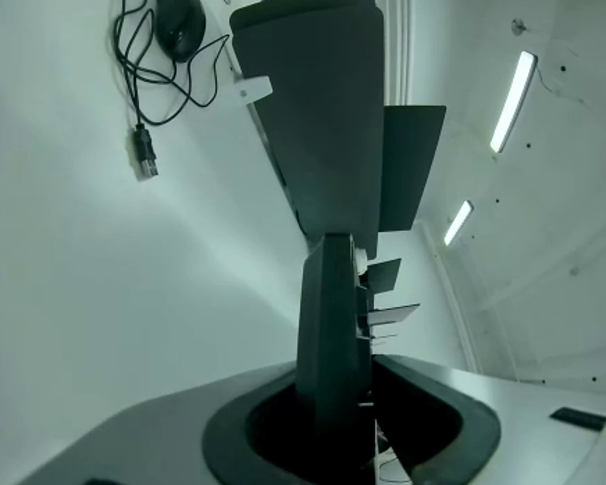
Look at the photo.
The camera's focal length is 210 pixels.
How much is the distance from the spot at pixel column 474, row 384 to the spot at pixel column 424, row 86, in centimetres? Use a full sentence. The segment joining the spot at pixel column 474, row 384 and the spot at pixel column 424, row 86 has a length of 371 cm.
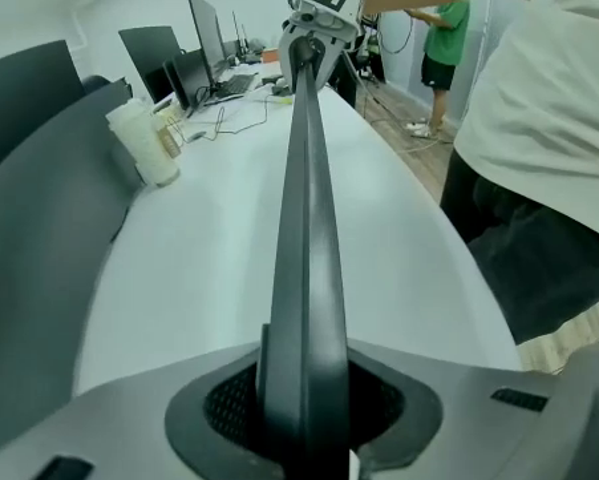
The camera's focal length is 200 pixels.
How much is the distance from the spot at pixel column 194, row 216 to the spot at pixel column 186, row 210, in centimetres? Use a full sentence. The segment joining the spot at pixel column 194, row 216 and the spot at pixel column 186, row 210 has a length of 3 cm.
